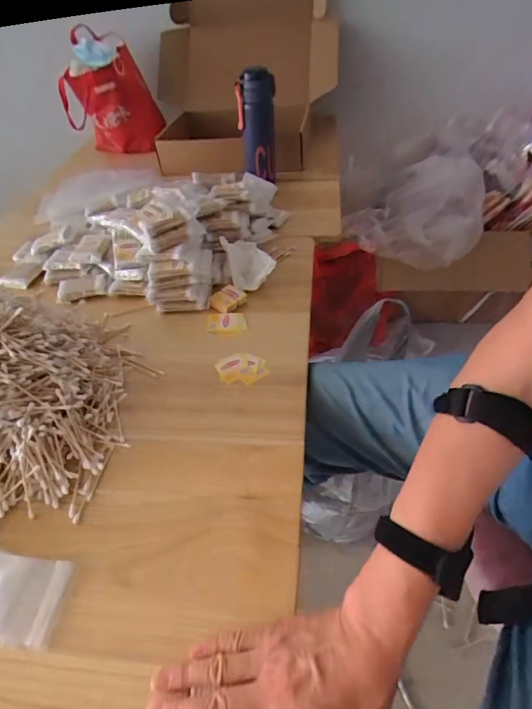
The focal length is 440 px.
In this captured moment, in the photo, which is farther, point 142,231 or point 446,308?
point 446,308

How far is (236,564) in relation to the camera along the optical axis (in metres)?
0.395

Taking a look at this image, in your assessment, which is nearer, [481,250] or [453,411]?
[453,411]

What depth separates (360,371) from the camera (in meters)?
0.546

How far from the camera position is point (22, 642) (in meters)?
0.353

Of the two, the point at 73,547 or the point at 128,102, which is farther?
the point at 128,102

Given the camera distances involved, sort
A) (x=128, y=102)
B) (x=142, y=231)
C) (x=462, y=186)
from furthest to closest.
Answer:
(x=128, y=102), (x=462, y=186), (x=142, y=231)

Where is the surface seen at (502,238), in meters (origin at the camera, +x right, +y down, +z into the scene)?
(0.619, -0.304, 1.158)

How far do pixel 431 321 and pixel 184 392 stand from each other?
0.970 meters

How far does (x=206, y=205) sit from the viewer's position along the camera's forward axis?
751 millimetres

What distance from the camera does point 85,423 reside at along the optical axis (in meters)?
0.512

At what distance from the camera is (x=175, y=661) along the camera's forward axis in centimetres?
34.1

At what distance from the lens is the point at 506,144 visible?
3.886 ft

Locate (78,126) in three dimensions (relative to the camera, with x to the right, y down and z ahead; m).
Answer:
(-0.508, -0.618, 1.218)

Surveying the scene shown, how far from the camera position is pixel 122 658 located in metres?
0.344

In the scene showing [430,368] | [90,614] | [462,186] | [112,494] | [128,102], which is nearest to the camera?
[90,614]

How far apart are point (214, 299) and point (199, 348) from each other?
101 millimetres

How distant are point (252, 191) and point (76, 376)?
48.9 cm

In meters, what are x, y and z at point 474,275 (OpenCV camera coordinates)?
(0.562, -0.212, 1.186)

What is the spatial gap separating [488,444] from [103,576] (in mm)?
348

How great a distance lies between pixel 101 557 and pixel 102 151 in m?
1.273

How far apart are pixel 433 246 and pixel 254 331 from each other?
67.5 centimetres

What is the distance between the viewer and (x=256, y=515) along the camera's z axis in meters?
0.427
